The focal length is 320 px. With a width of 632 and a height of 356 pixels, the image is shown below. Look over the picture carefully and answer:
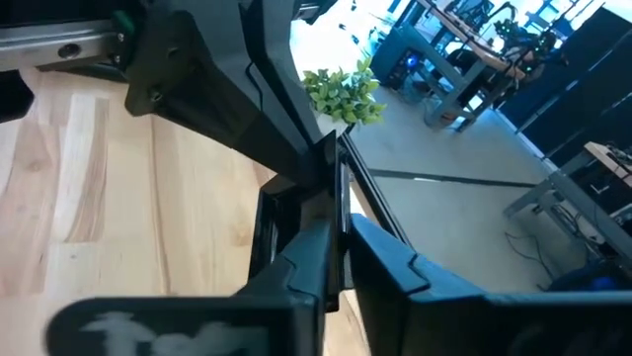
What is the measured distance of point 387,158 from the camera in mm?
2540

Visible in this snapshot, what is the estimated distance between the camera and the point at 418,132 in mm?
3197

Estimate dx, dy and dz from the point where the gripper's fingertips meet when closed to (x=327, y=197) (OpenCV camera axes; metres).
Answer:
(-0.006, -0.010, 0.017)

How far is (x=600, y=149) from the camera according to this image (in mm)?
2269

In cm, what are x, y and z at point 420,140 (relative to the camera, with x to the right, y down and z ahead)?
(100.8, -33.1, 307.2)

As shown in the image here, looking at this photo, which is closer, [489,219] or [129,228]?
[129,228]

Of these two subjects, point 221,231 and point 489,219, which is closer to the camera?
point 221,231

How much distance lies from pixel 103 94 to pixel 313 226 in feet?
1.65

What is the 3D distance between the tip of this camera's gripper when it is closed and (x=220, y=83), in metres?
0.07

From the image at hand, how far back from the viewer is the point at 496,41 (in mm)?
3311

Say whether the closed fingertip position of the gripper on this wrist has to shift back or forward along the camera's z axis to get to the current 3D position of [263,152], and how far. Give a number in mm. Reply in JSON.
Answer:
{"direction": "forward", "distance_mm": 20}

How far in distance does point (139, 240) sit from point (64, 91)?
25.7cm

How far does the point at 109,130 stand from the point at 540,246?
10.645ft

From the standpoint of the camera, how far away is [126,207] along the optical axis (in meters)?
0.37

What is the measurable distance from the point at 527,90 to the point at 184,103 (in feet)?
17.43

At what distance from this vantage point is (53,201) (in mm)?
335

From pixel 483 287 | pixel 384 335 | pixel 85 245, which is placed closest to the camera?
pixel 384 335

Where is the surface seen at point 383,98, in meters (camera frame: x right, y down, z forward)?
(0.722, -0.809, 3.372)

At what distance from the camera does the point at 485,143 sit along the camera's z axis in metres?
3.88

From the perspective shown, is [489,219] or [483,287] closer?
[483,287]

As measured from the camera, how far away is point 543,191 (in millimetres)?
2605

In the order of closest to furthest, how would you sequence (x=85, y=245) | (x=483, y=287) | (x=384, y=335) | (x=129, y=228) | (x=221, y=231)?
(x=384, y=335), (x=85, y=245), (x=129, y=228), (x=221, y=231), (x=483, y=287)

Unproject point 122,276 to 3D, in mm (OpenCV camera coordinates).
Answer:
(-191, 101, 318)

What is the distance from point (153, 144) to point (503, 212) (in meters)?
3.07

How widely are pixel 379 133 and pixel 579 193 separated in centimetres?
156.2

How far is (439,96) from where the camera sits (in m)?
3.44

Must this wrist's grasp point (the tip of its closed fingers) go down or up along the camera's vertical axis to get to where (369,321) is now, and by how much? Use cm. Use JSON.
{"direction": "down", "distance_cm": 2.1}
